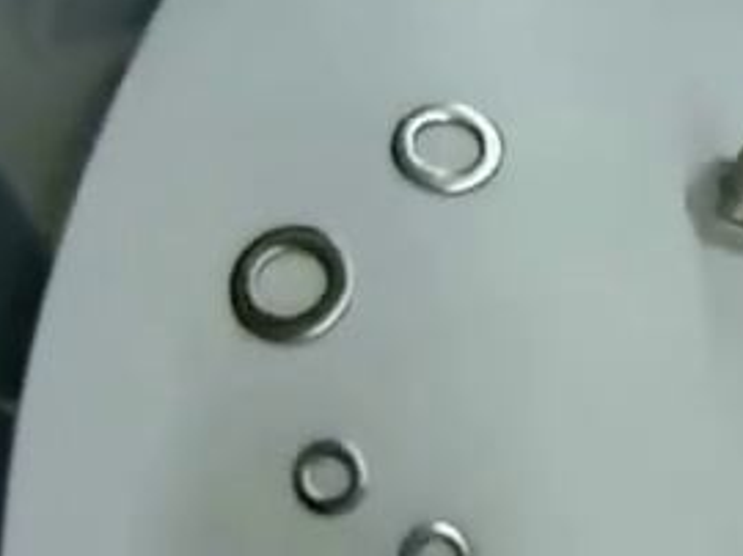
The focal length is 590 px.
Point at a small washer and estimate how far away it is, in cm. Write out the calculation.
Location: (444, 180)
Edges: (392, 148), (502, 148)
Size in the image = 502 - 392 = 110 px
Real size ~ 3.5 cm
Depth = focal length * real size / size in the image = 590 * 3.5 / 110 = 18.8 cm
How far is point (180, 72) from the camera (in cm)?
19.0
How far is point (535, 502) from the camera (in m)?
0.14
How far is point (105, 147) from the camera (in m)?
0.18
